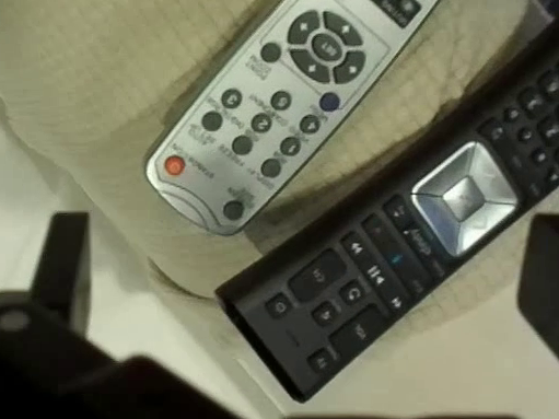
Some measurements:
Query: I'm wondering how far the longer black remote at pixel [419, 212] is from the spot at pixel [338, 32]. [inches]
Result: around 2.8 in
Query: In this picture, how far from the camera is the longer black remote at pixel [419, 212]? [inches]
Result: around 11.8 in
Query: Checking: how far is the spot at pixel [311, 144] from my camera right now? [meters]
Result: around 0.291 m
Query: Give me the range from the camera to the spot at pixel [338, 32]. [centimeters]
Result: around 27.8 cm
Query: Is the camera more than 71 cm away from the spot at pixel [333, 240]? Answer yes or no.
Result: no
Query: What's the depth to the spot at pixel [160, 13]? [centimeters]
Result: around 28.9 cm
